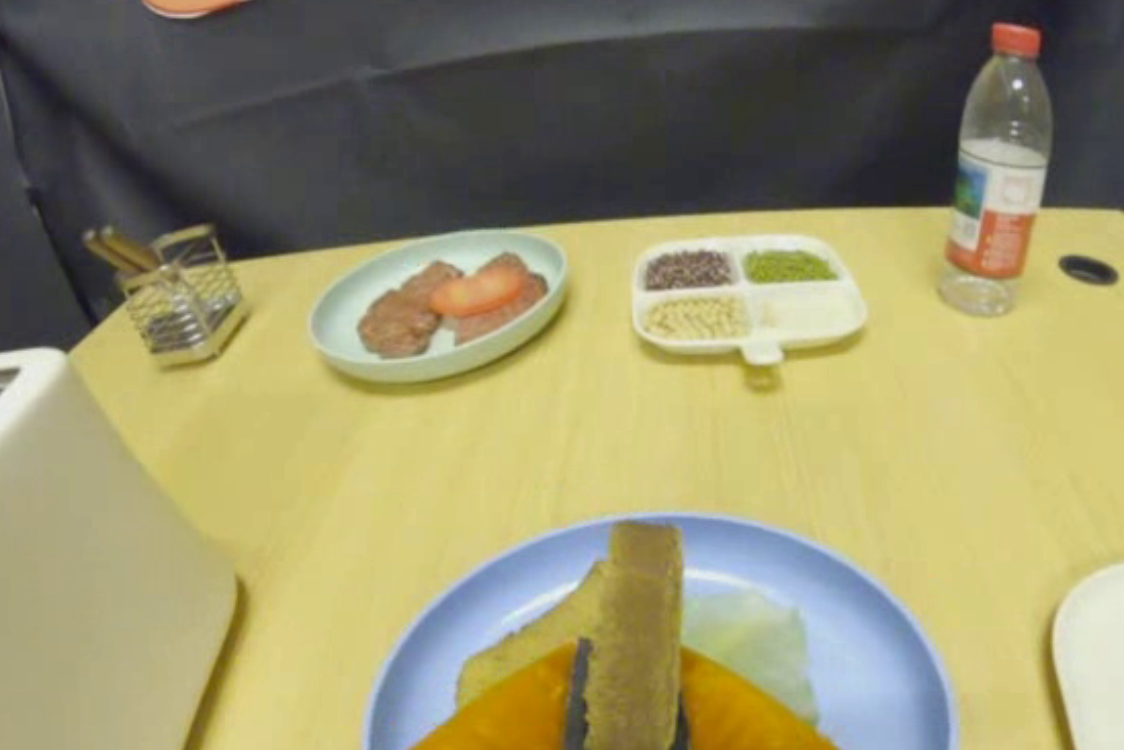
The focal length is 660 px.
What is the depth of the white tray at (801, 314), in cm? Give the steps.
Physical size ≈ 16.7 cm
Opposite edges: (631, 300), (862, 300)
Apparent size = 862 − 631 = 231 px
Distance = focal length × physical size ÷ apparent size = 660 × 16.7 ÷ 231 = 47.7 cm
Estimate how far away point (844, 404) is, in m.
0.375
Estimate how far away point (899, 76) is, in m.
0.657
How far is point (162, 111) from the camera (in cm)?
60.9
